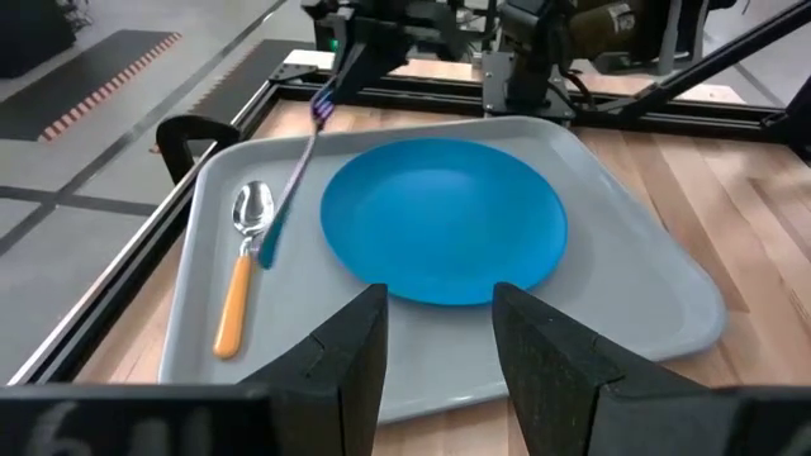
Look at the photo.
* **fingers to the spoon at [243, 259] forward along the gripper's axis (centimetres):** 25.1
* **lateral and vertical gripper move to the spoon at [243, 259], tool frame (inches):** left 6.4, down 3.9
